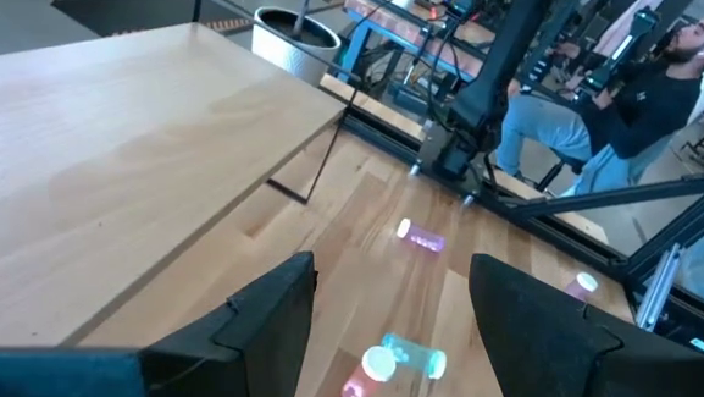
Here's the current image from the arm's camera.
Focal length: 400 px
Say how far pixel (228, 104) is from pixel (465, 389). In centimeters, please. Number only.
35.6
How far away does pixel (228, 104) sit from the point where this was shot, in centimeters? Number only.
34.3
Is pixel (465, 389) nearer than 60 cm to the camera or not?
Yes
